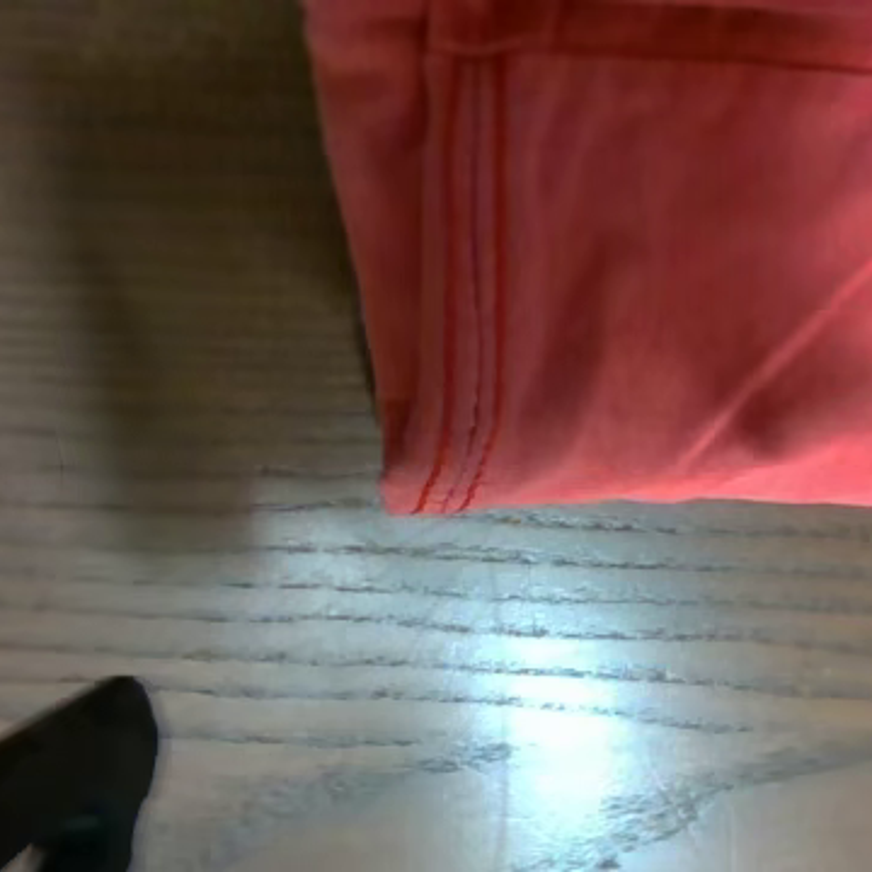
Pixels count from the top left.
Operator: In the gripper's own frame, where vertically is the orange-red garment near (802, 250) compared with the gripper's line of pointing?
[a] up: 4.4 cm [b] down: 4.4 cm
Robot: a
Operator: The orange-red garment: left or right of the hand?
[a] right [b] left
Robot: a
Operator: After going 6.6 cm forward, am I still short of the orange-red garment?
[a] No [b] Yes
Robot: a
